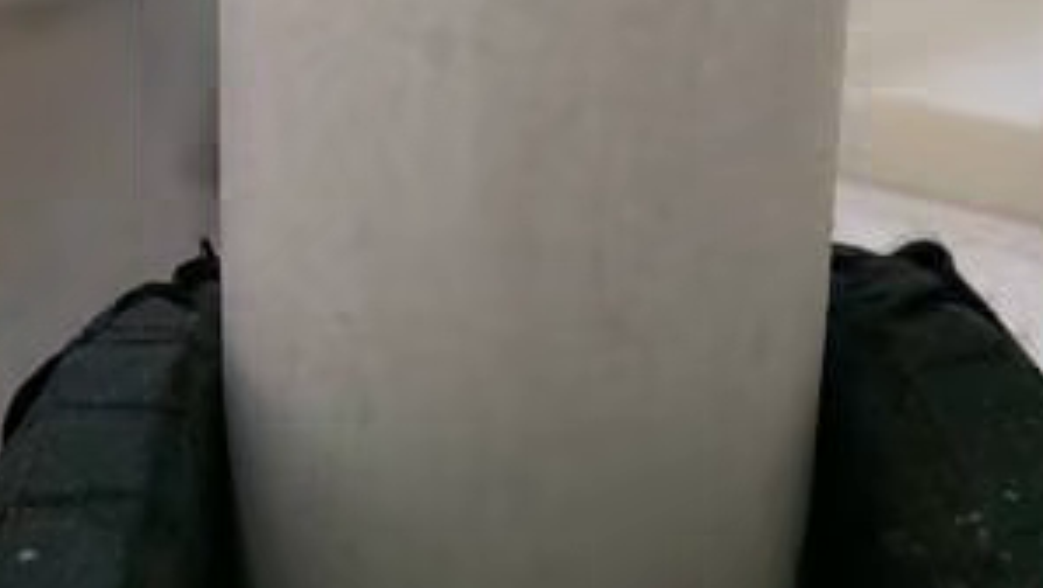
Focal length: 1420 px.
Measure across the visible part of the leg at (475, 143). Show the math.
Physical size ≈ 3.1 cm
Opposite edges: (225, 143), (834, 143)
Apparent size = 834 − 225 = 609 px
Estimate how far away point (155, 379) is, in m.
0.075
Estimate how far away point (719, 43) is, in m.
0.066
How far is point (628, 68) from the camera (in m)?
0.065
